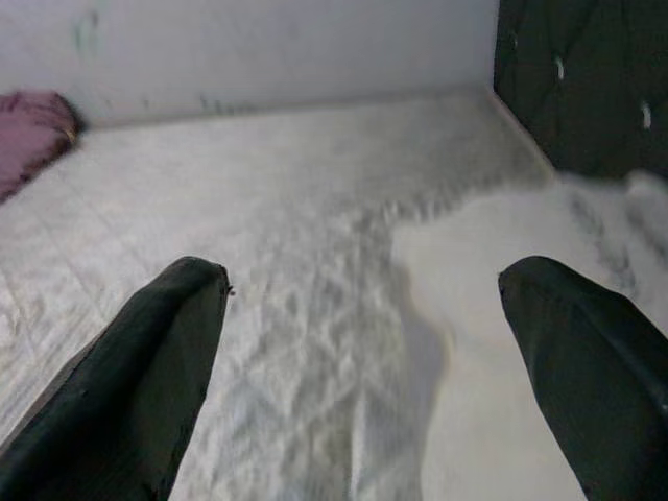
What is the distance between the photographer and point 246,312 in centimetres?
59.1

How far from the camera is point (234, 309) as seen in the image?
600 millimetres

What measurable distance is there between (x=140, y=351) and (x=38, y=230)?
38.79 inches

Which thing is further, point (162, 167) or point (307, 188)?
point (162, 167)

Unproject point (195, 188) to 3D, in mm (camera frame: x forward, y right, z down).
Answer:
(913, -298, -122)

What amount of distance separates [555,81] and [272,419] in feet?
2.324

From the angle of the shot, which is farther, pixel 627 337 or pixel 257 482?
pixel 257 482

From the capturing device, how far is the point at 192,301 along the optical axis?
0.263 ft

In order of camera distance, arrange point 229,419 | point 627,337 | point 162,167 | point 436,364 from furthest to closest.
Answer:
point 162,167, point 229,419, point 436,364, point 627,337

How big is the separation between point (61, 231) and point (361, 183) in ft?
1.978

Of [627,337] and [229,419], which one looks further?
[229,419]

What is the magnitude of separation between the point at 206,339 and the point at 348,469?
375mm

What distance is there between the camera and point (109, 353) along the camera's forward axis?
0.062 metres

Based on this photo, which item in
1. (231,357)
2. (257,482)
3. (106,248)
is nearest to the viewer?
(257,482)

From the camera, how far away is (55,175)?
1076mm

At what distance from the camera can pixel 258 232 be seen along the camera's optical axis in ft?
2.444

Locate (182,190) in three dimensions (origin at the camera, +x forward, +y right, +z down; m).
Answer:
(0.913, -0.327, -0.118)

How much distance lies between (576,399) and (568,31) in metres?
0.783

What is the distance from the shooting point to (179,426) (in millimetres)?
76

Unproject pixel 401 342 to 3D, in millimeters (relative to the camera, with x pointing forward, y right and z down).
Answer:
(520, 80, 118)

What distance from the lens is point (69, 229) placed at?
849mm

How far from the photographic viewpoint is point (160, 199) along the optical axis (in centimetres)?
89.1

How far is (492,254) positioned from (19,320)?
67.8 centimetres
